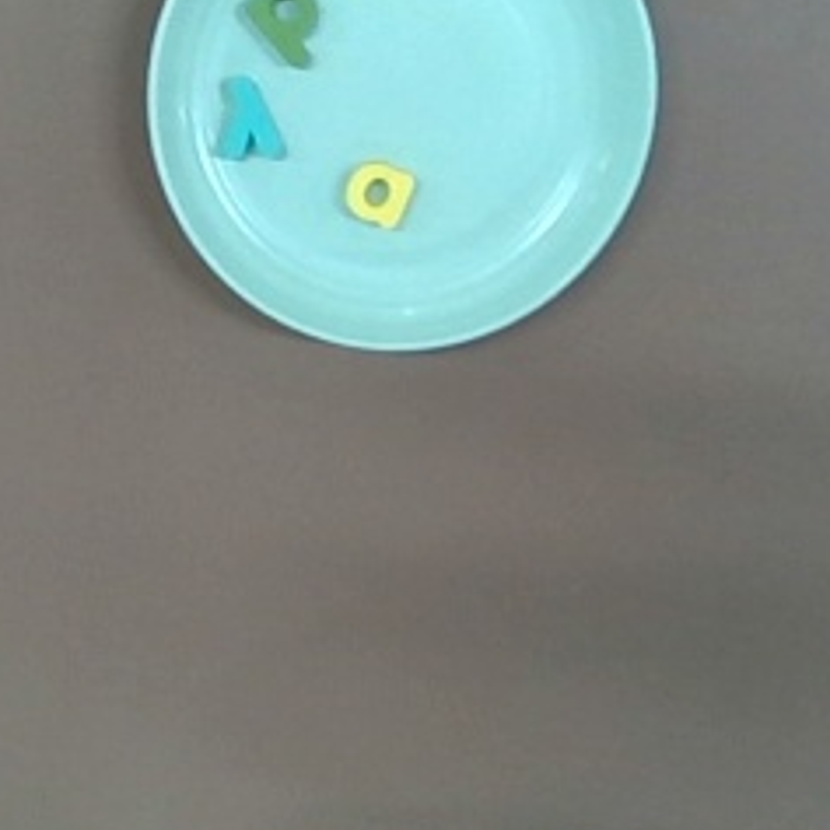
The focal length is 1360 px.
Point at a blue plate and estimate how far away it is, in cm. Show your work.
Position in the image: (478, 47)
Opposite edges: (148, 91), (653, 91)
Size in the image = 653 - 148 = 505 px
True size: about 19.8 cm
Distance = focal length * true size / size in the image = 1360 * 19.8 / 505 = 53.3 cm
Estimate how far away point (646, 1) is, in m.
0.543
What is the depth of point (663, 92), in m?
0.553
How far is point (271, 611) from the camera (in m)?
0.611
